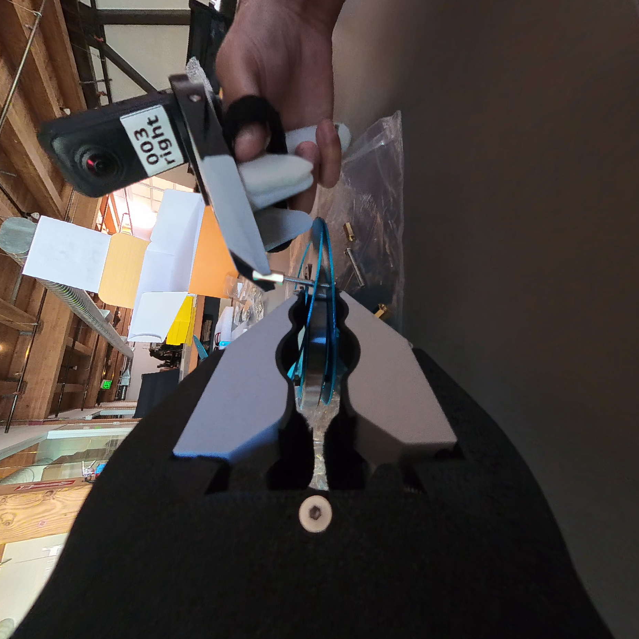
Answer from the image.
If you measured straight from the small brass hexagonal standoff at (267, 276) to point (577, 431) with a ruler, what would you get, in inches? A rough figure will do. Roughly 5 in in a straight line.
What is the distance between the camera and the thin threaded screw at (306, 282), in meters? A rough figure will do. The thin threaded screw at (306, 282) sits about 0.14 m away.
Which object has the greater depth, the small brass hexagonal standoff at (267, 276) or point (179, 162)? point (179, 162)
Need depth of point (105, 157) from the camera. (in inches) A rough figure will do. The depth is 7 in.
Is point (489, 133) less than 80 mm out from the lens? No
